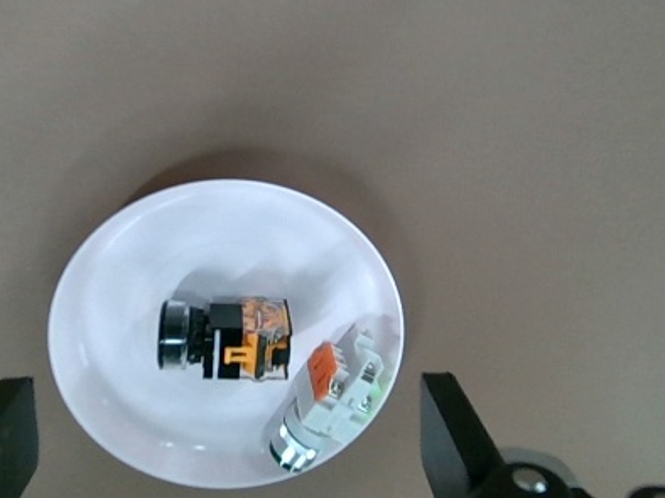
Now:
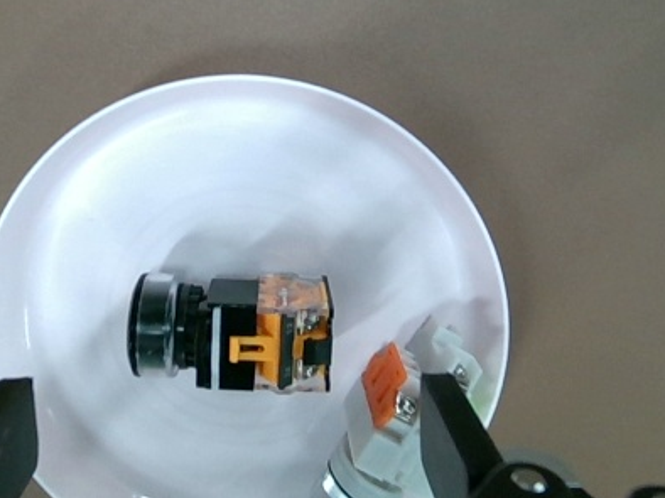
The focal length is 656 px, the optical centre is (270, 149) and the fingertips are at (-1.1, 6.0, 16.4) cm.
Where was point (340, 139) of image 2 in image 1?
[297, 214]
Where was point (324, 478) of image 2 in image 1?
[280, 428]
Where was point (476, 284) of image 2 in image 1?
[384, 306]
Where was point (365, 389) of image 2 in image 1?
[309, 371]
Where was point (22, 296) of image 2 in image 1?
[77, 312]
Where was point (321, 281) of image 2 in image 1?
[283, 304]
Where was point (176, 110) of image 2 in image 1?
[184, 196]
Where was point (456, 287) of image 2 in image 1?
[371, 307]
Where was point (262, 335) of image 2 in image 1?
[245, 346]
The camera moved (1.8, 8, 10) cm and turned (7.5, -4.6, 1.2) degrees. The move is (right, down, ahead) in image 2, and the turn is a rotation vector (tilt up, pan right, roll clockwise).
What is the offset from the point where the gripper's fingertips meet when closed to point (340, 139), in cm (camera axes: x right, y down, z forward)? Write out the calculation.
Match in image 1: (297, 214)
Lens distortion: small
Corrected for the turn = (297, 214) rotated by (-7.5, 4.6, -1.2) degrees = (354, 302)
Shift in y = 302 - 139 = 163 px
Pixels from centre = 302 - 149 = 153 px
Depth = (focal length × move down - pixels from centre × move ahead) / shift = (656 × 8 - 153 × 10) / 163 = (5248 - 1530) / 163 = 3718 / 163 = 22.8 cm
Right of the camera = (x - centre x) × depth / focal length = (340 - 270) × 22.8 / 656 = 2.4 cm
Down from the camera = (y - centre y) × depth / focal length = (139 - 149) × 22.8 / 656 = -0.3 cm
Offset = (right, down, depth) - fingertips = (2.4, -0.3, 22.8) - (-1.1, 6.0, 16.4) = (3.5, -6.3, 6.4) cm
Between the fingers? no
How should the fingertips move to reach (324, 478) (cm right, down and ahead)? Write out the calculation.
Match in image 1: (280, 428)
Lens distortion: small
Corrected for the turn = (280, 428) rotated by (-7.5, 4.6, -1.2) degrees = (343, 537)
Shift in y = 537 - 478 = 59 px
Pixels from centre = 537 - 149 = 388 px
Depth = (focal length × move down - pixels from centre × move ahead) / shift = (656 × 8 - 388 × 10) / 59 = (5248 - 3880) / 59 = 1368 / 59 = 23.2 cm
Right of the camera ≈ 2.0 cm
Down from the camera ≈ 11.8 cm
Offset = (right, down, depth) - fingertips = (2.0, 11.8, 23.2) - (-1.1, 6.0, 16.4) = (3.1, 5.8, 6.8) cm
Between the fingers? no
